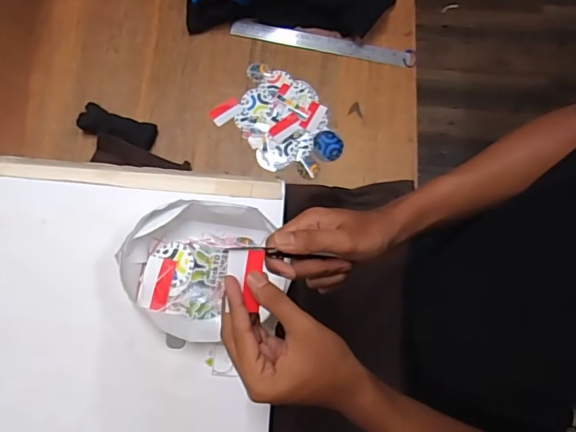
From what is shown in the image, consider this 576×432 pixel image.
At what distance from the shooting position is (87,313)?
56.9 cm

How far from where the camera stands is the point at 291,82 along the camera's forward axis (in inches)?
32.24

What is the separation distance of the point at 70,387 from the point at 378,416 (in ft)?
1.268

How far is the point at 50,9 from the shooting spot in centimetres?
87.5

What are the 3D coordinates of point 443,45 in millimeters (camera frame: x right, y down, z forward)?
(583, -641, 1726)

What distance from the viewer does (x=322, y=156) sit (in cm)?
79.7

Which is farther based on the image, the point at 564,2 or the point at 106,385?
the point at 564,2

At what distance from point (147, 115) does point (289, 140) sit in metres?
0.252

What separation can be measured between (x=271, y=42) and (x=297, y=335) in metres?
0.617

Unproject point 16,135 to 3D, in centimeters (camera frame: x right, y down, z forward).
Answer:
(-47.2, -14.0, 79.9)

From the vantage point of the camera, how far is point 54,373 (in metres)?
0.558

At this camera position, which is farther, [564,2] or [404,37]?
[564,2]

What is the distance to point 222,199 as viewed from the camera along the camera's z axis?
1.971ft

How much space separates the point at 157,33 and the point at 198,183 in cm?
39.8

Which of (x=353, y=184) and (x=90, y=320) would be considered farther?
(x=353, y=184)

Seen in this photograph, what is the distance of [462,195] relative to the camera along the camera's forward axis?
0.452m

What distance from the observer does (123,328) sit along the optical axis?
1.856 feet

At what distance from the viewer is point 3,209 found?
0.587 metres

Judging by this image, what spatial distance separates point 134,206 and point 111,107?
29.9cm

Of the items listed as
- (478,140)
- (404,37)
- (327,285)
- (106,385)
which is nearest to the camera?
(327,285)

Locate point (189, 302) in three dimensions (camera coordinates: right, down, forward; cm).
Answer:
(-12.1, 10.6, 56.5)

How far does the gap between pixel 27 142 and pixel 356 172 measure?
574mm

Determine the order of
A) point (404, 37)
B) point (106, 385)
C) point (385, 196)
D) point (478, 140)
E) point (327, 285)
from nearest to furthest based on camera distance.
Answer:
point (327, 285) → point (106, 385) → point (385, 196) → point (404, 37) → point (478, 140)
